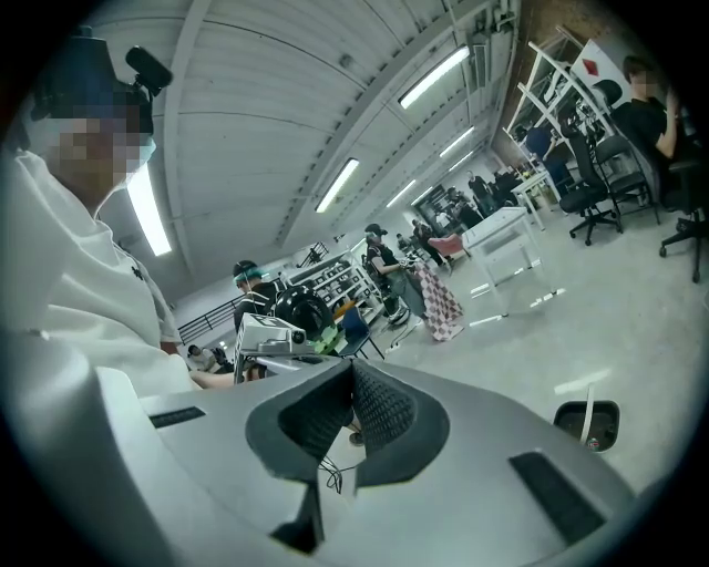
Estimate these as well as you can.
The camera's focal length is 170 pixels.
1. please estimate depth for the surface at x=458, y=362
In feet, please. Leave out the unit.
3.8
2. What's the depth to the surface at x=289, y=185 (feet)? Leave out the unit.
6.9
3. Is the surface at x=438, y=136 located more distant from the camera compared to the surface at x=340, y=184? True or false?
True.
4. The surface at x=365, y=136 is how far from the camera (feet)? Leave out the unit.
6.7
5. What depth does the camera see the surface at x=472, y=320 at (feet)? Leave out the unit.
4.8
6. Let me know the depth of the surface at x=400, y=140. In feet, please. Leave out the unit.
8.3
